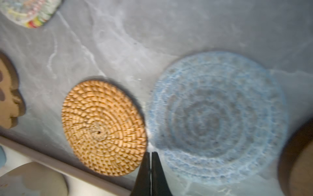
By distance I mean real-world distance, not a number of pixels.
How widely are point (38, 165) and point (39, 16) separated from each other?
17.5 cm

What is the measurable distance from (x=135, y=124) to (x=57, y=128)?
11.7cm

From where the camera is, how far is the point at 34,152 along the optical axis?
15.8cm

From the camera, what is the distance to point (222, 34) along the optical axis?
78 mm

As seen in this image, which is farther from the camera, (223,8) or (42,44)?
(42,44)

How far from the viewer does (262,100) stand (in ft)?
0.248

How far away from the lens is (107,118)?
0.115m

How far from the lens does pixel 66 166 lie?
0.481ft

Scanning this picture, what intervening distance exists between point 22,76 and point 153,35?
0.175 m

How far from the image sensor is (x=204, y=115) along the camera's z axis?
88mm

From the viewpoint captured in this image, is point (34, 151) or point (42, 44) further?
point (34, 151)

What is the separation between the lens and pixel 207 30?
8.0cm

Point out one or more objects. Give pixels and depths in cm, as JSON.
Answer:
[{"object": "rattan coaster", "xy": [103, 127], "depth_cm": 11.9}]

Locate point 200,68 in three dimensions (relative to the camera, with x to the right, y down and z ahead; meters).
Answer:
(0.036, -0.018, 0.082)

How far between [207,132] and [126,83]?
8.2 cm

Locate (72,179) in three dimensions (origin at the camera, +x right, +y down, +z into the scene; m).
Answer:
(-0.115, 0.114, 0.158)

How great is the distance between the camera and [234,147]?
0.087m

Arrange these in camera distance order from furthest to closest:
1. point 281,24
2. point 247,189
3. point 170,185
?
point 170,185
point 247,189
point 281,24
